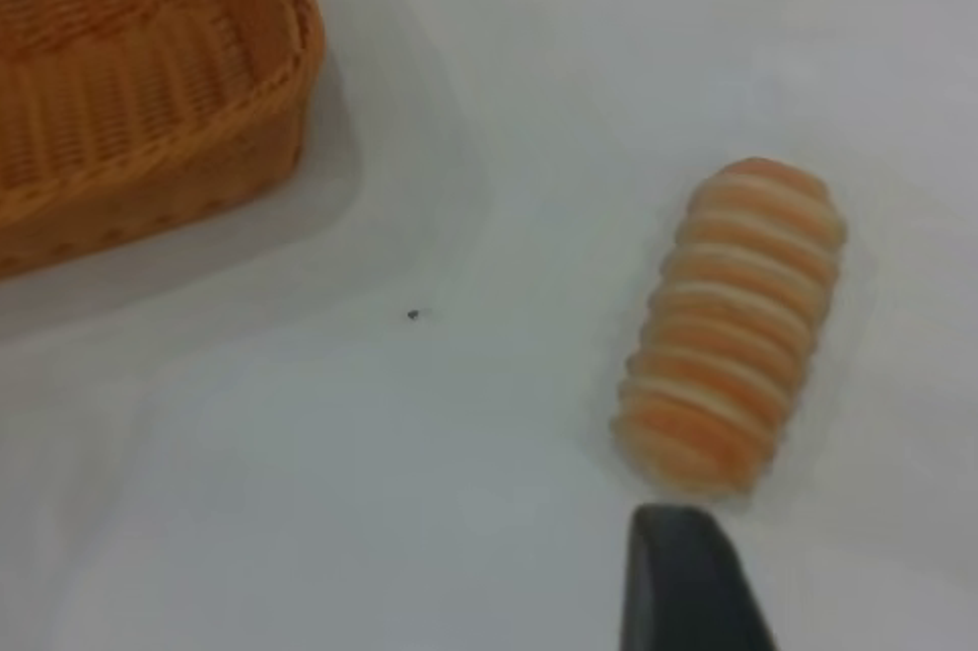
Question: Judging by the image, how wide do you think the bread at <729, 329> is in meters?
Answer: 0.064

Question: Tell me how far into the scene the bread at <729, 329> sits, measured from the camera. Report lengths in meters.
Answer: 0.467

